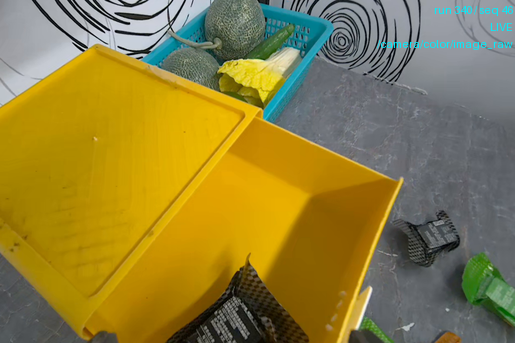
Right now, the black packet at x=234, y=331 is ten centimetres from the gripper tips.
